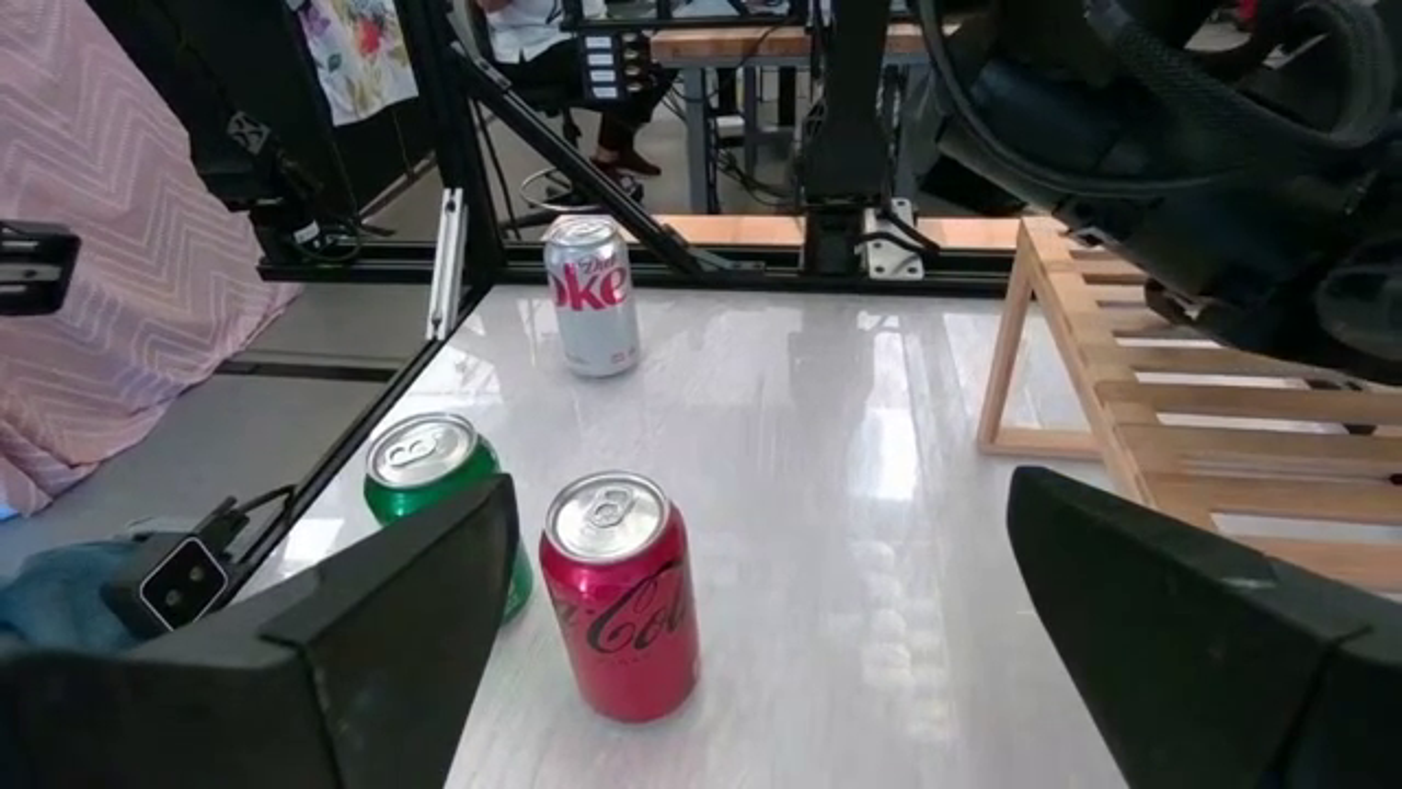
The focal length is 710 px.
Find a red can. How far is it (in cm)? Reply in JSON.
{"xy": [616, 568], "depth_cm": 29.1}
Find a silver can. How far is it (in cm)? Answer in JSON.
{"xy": [585, 248], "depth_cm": 54.5}
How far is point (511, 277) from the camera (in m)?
0.775
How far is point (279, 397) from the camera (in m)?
2.217
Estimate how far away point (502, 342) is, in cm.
67.8
